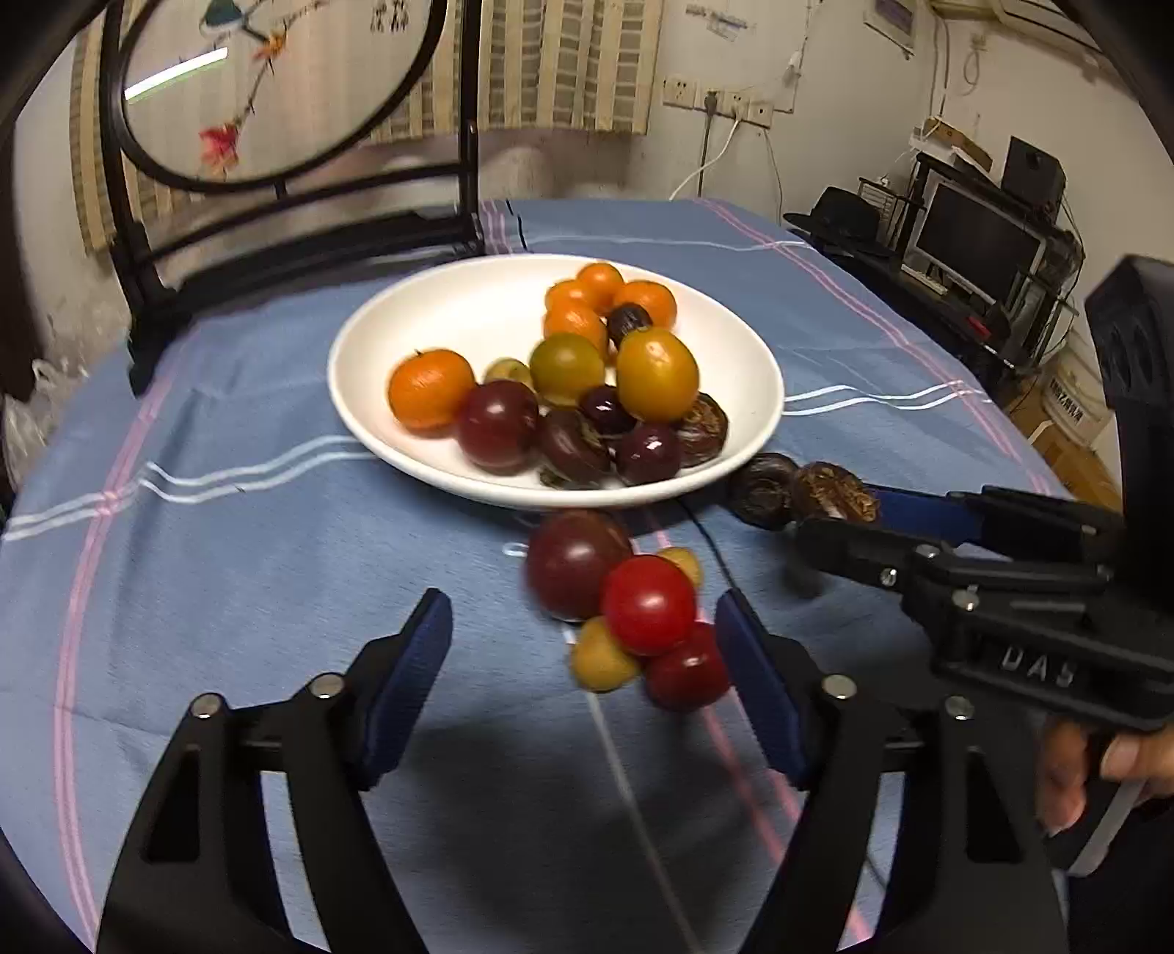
1. What width must the gripper clear to close on the red cherry tomato? (in cm) Format: JSON
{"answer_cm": 2.8}
2. What's nearer the camera in this picture, the blue striped tablecloth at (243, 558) or the red cherry tomato? Format: JSON
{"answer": "red cherry tomato"}
